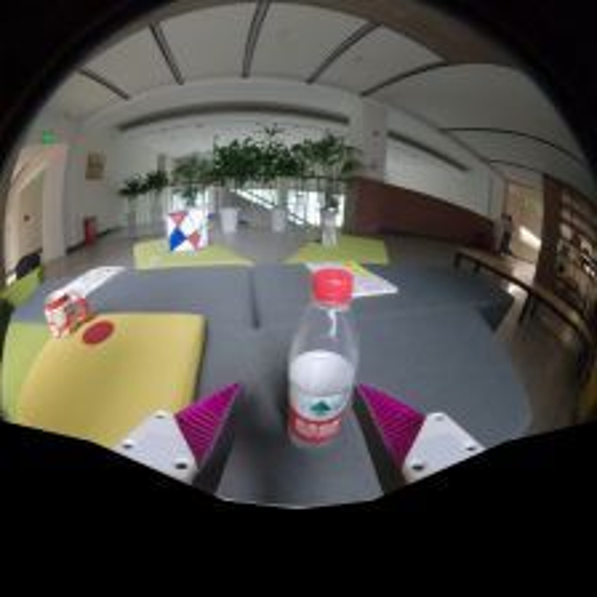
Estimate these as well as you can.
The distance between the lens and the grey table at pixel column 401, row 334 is 526 millimeters.
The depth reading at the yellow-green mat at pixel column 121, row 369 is 282 millimeters.
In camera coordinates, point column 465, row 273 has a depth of 1178 millimeters.
